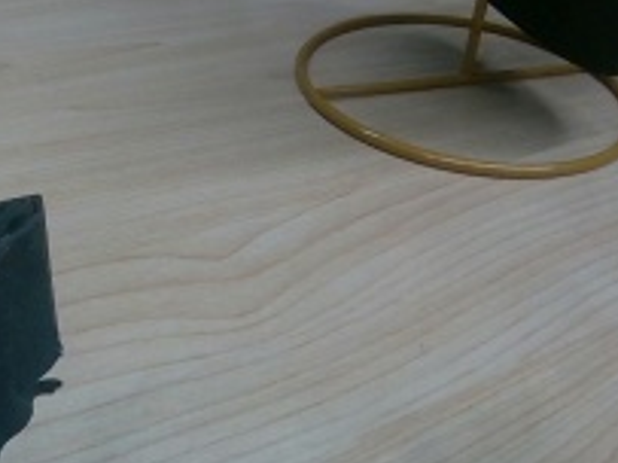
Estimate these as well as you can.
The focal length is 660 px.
At what distance from the camera does pixel (400, 400) appear?
A) 455 mm
B) 279 mm
C) 744 mm
D) 171 mm
D

Which is farther out, pixel (525, 351) or pixel (44, 306)?
A) pixel (44, 306)
B) pixel (525, 351)
B

Which is the far one, pixel (427, 415) or pixel (324, 47)?
A) pixel (427, 415)
B) pixel (324, 47)
B

Let me know whether pixel (129, 284) is farther from the camera than 400 mm.
A) Yes
B) No
B

